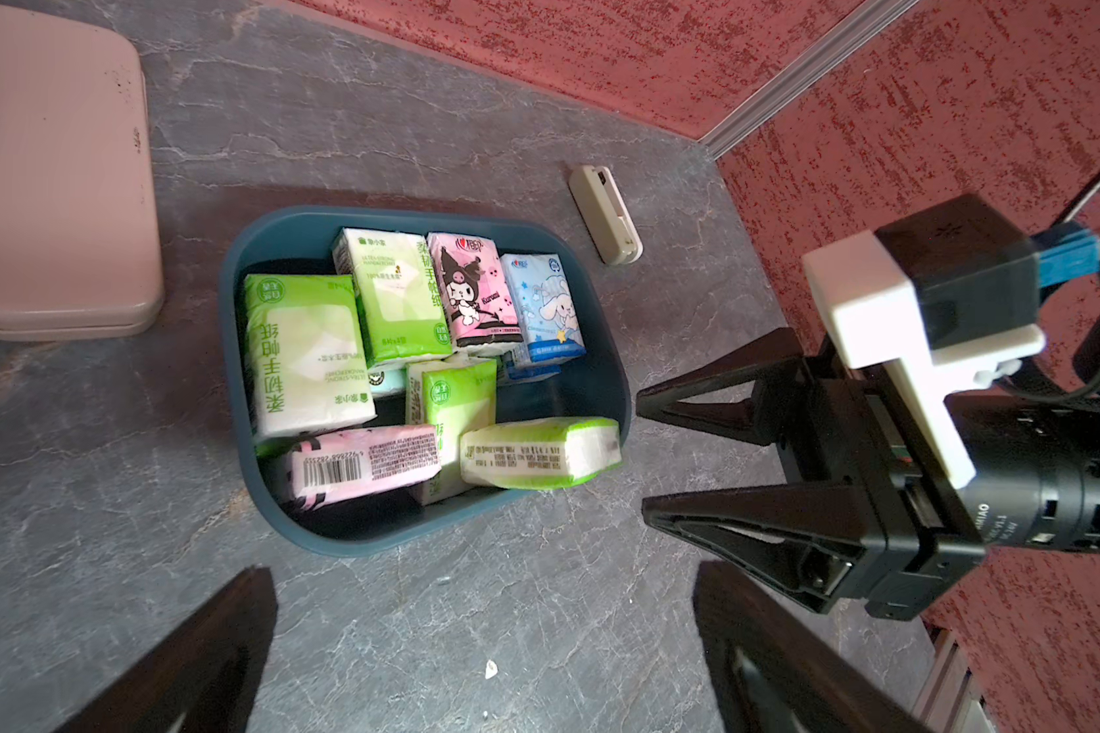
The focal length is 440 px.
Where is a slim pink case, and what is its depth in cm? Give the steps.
Pixel: (55, 169)
Opposite edges: (59, 17), (59, 340)
Size in the image = 340 − 17 = 323 px
Real size ≈ 16.4 cm
Distance = focal length × real size ÷ size in the image = 440 × 16.4 ÷ 323 = 22.3 cm
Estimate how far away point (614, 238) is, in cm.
44.9
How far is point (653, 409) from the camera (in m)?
0.242
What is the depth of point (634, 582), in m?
0.339
